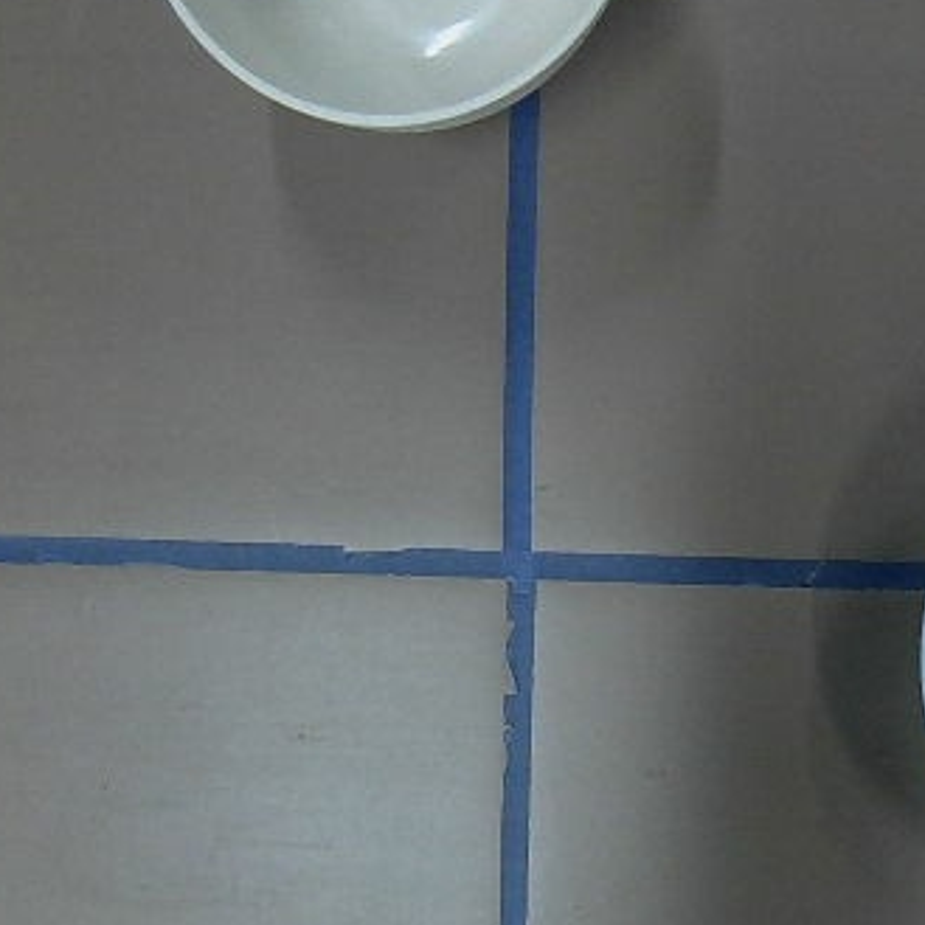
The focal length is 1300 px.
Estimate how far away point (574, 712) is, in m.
0.465
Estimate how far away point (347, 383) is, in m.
0.455
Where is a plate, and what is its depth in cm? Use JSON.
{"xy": [386, 43], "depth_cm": 43.5}
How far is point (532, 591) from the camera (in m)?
0.460
